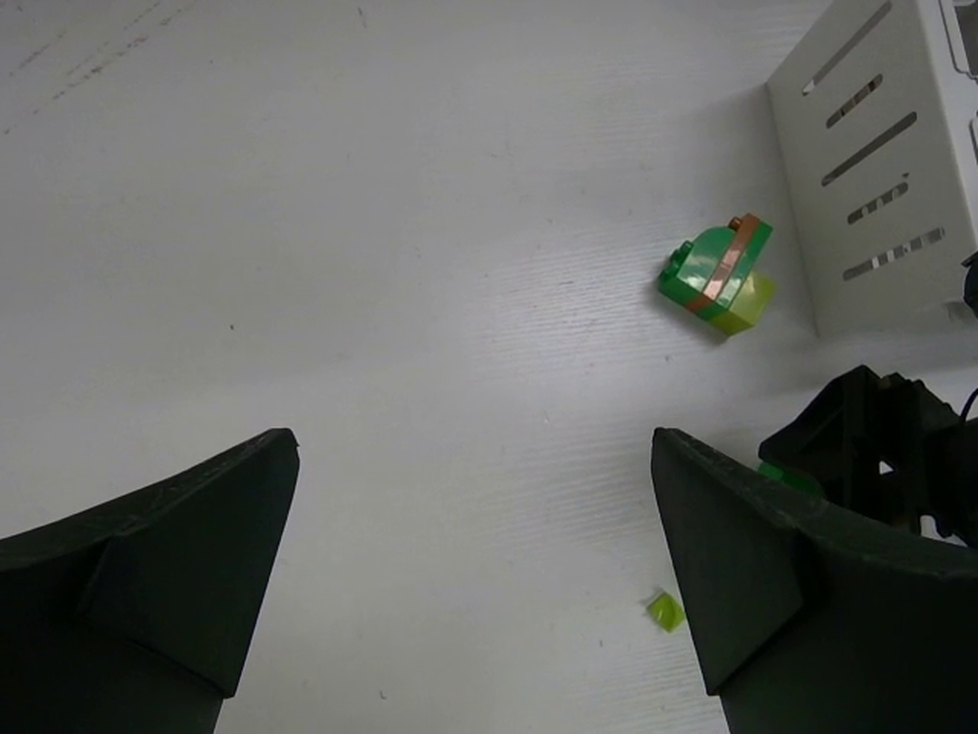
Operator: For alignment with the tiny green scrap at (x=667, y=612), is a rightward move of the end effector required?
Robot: Yes
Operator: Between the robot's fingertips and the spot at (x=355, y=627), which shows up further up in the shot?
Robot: The robot's fingertips
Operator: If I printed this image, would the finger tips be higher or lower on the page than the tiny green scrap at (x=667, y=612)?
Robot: Higher
